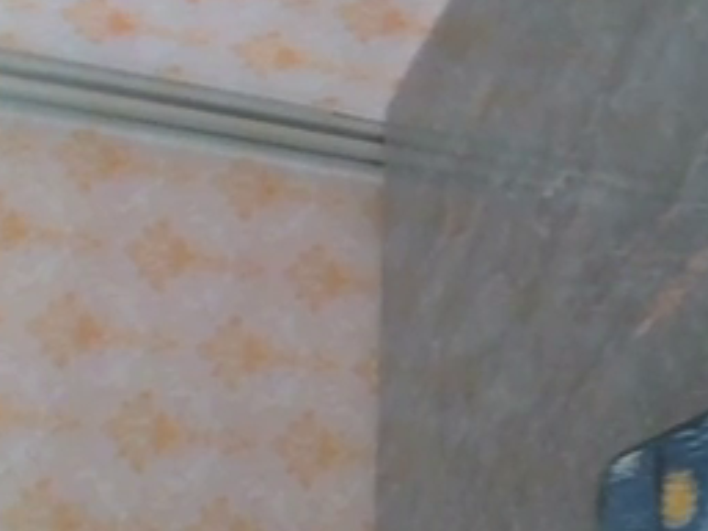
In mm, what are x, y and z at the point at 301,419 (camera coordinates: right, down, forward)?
(-39, 118, 818)

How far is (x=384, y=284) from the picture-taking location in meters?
0.792

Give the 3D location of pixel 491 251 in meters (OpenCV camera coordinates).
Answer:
(0.074, -0.007, 0.580)

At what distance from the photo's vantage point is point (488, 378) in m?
0.557

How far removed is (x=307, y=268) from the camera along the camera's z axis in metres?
0.869

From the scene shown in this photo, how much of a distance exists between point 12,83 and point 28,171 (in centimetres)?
6.6

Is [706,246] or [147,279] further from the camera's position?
[147,279]

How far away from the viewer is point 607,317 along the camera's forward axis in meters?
0.438

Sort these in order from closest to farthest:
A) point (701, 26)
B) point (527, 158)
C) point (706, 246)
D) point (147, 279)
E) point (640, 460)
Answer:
point (640, 460) → point (706, 246) → point (701, 26) → point (527, 158) → point (147, 279)

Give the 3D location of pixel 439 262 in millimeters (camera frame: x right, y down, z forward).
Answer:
(53, -1, 671)

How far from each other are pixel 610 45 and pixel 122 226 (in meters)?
0.470

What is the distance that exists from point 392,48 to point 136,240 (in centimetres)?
24.2

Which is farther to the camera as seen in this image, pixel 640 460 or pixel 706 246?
pixel 706 246

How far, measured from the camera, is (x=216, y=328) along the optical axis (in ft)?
2.717

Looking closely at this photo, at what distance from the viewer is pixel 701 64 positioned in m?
0.398

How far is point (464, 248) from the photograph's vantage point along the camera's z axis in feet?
2.059

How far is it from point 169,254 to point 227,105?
12.9 centimetres

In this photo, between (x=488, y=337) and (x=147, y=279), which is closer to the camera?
(x=488, y=337)

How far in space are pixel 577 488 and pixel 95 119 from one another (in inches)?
21.65

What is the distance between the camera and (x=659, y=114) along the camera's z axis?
424 millimetres

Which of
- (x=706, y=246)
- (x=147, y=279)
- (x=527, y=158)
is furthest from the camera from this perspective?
(x=147, y=279)

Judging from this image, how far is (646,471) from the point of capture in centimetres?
24.5

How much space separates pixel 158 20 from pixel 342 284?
0.243m
